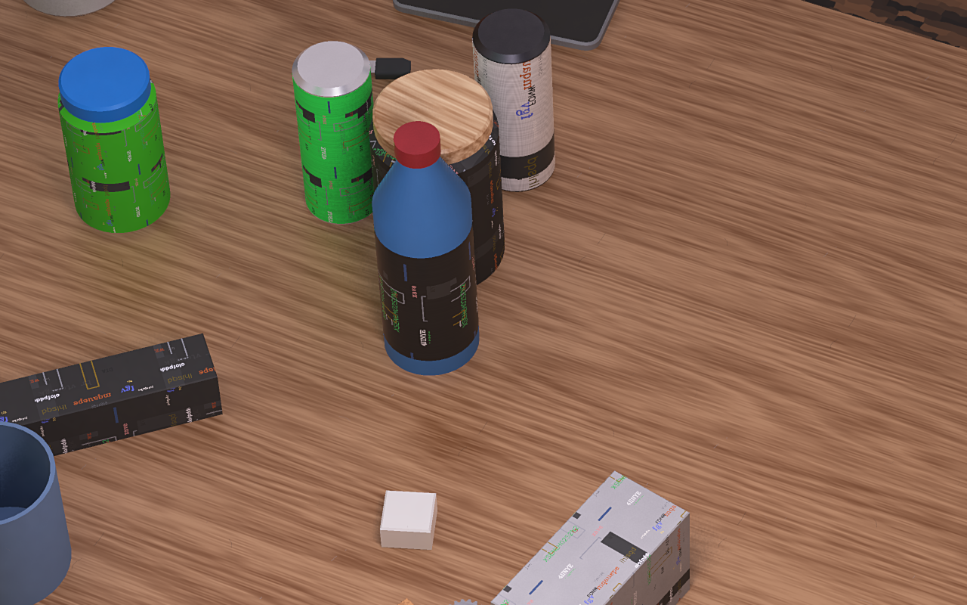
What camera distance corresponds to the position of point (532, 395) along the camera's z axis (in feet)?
8.602

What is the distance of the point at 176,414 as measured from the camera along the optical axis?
2.607 metres

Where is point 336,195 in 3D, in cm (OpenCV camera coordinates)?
(-10.1, -7.4, 270.5)

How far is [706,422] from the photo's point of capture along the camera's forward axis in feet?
8.531

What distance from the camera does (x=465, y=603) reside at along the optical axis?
2.489m

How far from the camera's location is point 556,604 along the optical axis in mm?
2405

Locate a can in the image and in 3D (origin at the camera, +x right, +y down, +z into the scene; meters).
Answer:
[335, 130], at (-0.100, -0.116, 2.658)

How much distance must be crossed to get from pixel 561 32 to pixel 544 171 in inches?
5.75

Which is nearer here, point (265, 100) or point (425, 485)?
point (425, 485)

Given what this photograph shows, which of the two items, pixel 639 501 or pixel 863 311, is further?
pixel 863 311

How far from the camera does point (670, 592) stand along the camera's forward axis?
2.483 metres

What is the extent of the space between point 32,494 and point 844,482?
1.738 feet

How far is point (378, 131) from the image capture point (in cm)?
259.7

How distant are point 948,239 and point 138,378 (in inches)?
22.28

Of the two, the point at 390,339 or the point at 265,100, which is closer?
the point at 390,339

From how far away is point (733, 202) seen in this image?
2.732m

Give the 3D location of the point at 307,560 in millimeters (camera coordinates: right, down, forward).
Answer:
(-113, 167, 2536)

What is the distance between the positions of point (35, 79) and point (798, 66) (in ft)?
1.809

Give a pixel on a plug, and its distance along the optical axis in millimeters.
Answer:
(390, 68), 2824 millimeters
